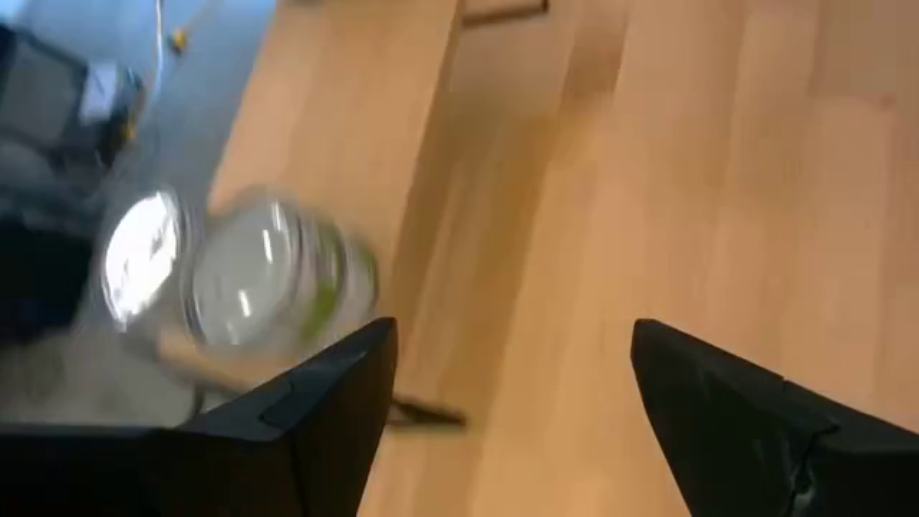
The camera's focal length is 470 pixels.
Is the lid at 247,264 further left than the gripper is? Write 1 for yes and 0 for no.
1

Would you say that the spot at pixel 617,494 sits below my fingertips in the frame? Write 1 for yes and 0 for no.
1

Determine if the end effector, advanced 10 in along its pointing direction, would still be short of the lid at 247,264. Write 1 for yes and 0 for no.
0

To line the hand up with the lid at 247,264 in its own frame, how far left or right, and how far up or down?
left 5.3 in, then down 1.5 in

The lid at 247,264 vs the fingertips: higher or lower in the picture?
higher

